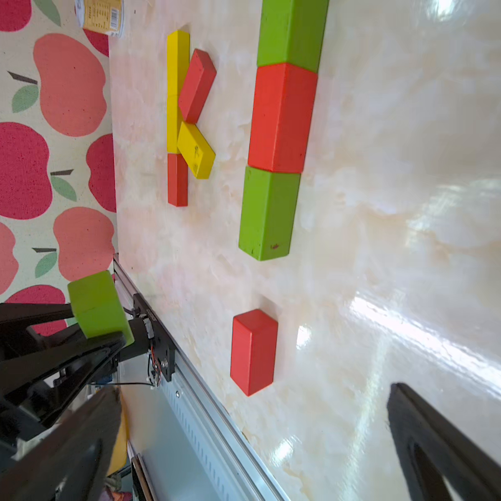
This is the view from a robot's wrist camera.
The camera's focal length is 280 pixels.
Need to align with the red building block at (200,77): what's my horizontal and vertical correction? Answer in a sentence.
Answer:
You point straight at the red building block at (200,77) after moving 51 mm to the left and 100 mm up.
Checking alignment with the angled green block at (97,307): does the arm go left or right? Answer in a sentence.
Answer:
In this image, the angled green block at (97,307) sits on the gripper's left.
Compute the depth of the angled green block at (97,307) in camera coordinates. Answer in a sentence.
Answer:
From the viewpoint of this photo, the angled green block at (97,307) is 192 mm away.
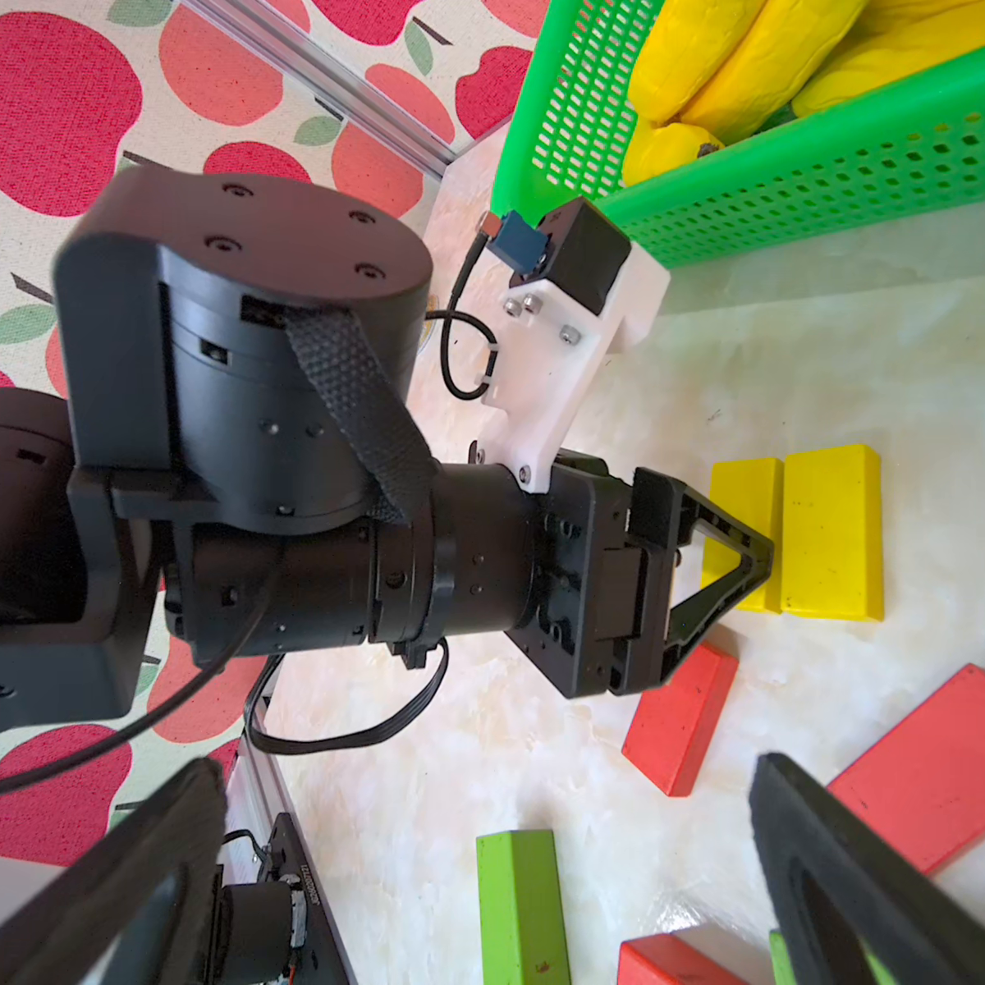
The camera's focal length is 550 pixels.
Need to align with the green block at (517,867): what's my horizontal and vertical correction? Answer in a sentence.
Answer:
You point straight at the green block at (517,867) after moving 17 mm to the right and 191 mm down.
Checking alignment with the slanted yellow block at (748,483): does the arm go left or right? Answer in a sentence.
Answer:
In this image, the slanted yellow block at (748,483) sits on the gripper's right.
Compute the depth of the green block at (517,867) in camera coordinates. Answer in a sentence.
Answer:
From the viewpoint of this photo, the green block at (517,867) is 268 mm away.
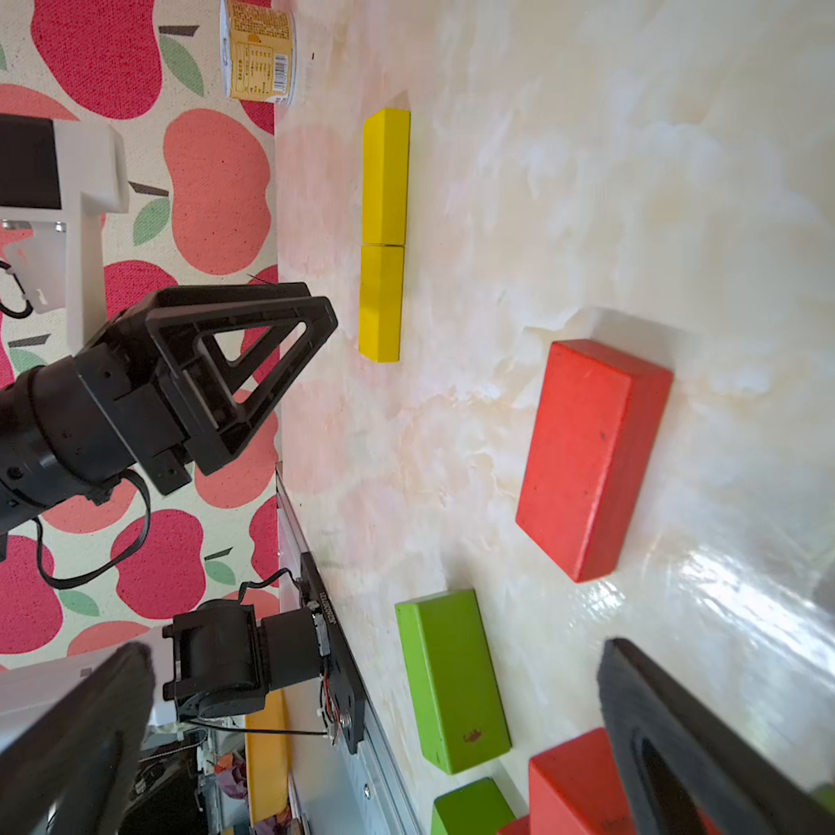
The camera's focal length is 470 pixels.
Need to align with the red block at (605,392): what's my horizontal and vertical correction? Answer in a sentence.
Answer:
You point straight at the red block at (605,392) after moving 59 mm to the right and 37 mm up.
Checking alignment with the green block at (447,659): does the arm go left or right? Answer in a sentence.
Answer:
In this image, the green block at (447,659) sits on the gripper's right.
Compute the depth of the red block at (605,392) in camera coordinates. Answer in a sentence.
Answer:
From the viewpoint of this photo, the red block at (605,392) is 120 mm away.
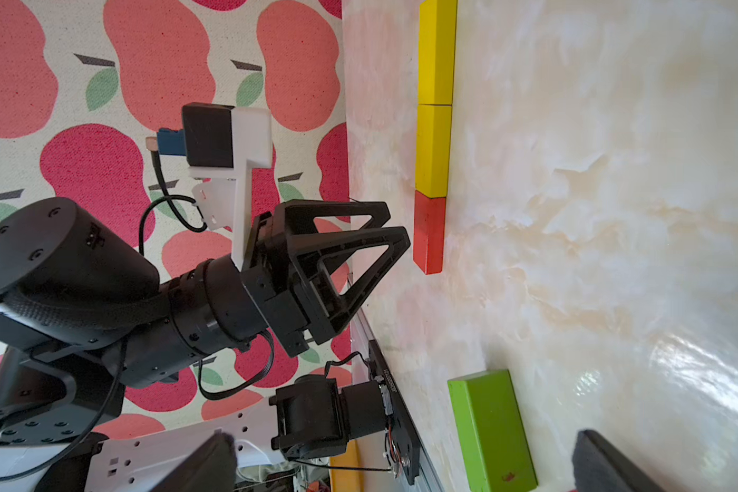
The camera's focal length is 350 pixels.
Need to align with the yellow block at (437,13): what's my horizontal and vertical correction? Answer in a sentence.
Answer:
You point straight at the yellow block at (437,13) after moving 21 mm to the right and 113 mm up.
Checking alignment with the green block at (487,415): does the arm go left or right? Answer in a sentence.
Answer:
In this image, the green block at (487,415) sits on the gripper's right.
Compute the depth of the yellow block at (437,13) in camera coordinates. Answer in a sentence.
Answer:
From the viewpoint of this photo, the yellow block at (437,13) is 222 mm away.
